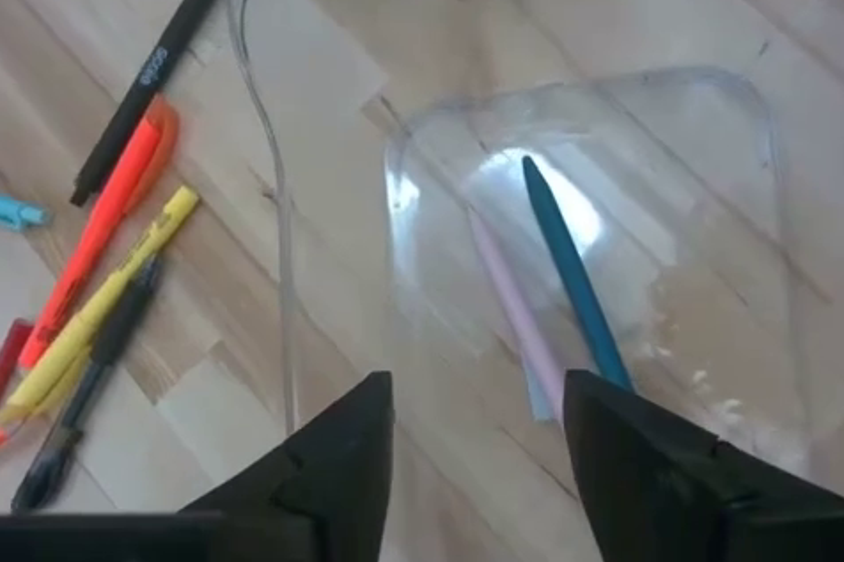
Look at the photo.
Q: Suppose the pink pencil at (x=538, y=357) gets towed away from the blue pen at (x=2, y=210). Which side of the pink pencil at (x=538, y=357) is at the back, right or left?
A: Left
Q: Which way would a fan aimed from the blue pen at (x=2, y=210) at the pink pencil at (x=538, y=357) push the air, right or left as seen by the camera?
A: Right
